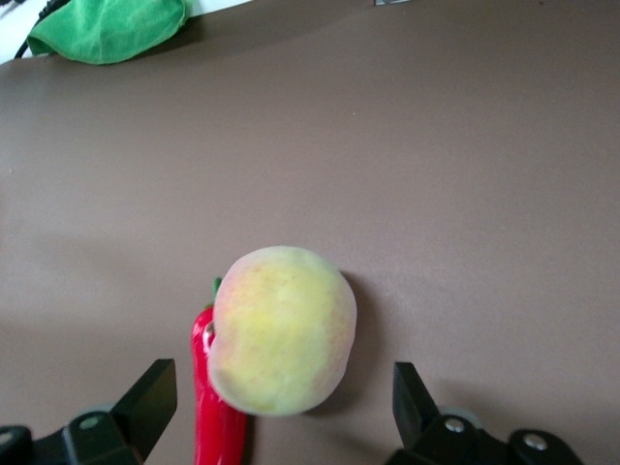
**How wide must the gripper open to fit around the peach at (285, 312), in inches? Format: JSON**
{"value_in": 2.5}

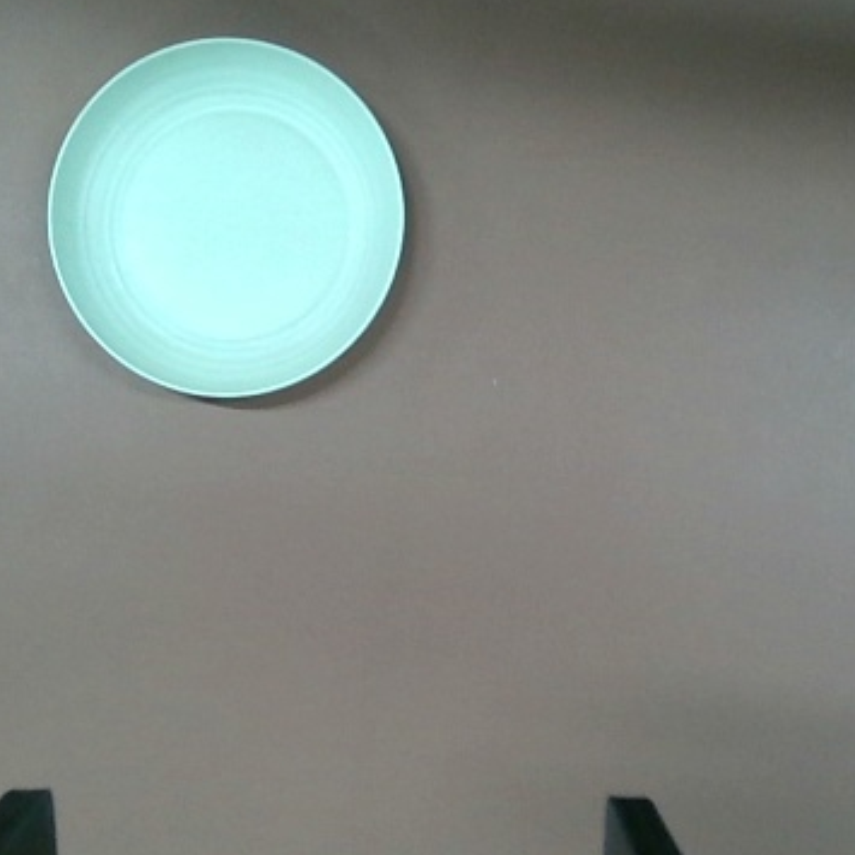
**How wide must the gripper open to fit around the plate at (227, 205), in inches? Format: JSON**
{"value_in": 9.0}

